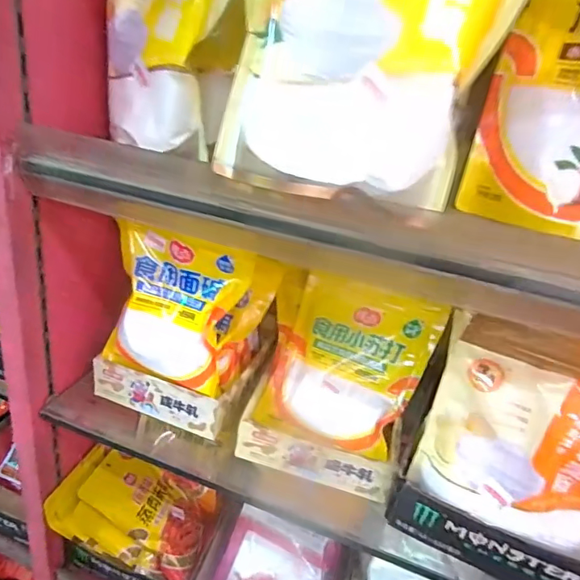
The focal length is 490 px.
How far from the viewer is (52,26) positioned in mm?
377

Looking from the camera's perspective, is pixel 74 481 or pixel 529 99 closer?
pixel 529 99

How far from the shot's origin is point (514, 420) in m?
0.38

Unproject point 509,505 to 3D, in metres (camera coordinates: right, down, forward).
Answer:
(0.163, 0.165, 0.382)

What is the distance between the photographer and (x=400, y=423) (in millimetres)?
497

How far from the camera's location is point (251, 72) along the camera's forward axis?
302 mm

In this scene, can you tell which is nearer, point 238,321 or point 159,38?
point 159,38

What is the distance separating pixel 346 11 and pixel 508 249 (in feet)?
0.90

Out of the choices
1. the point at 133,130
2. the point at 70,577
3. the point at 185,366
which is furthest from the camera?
the point at 70,577

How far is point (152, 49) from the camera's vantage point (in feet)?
1.25

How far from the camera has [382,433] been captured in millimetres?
497

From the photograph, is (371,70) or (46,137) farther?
(46,137)

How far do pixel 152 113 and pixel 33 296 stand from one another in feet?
0.63

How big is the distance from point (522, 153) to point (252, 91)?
21.2 centimetres

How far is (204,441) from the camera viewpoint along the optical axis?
679 millimetres

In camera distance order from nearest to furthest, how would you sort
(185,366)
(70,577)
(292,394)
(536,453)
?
(536,453)
(185,366)
(292,394)
(70,577)

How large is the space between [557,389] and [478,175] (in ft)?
0.56

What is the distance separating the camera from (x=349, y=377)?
0.51 metres

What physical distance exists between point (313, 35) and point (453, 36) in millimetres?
69

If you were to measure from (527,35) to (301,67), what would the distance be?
19.3 cm

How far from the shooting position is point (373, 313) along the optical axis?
0.53 metres

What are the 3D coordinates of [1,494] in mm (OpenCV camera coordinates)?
(-417, 296, 632)

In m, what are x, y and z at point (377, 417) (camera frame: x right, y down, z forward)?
(0.085, 0.131, 0.499)
